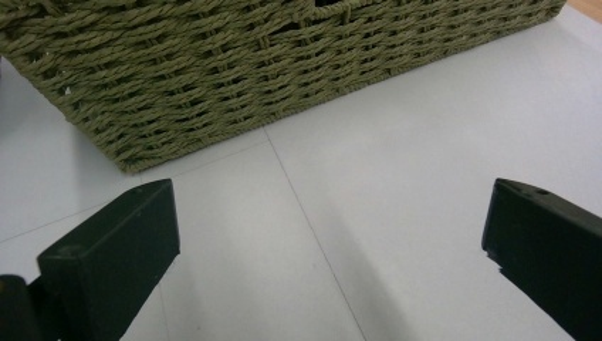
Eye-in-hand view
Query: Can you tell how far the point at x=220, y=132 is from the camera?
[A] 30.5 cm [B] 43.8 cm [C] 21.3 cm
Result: C
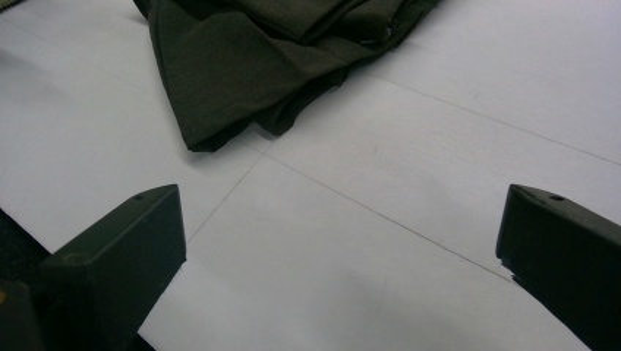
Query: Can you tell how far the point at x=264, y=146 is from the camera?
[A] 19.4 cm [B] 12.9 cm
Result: A
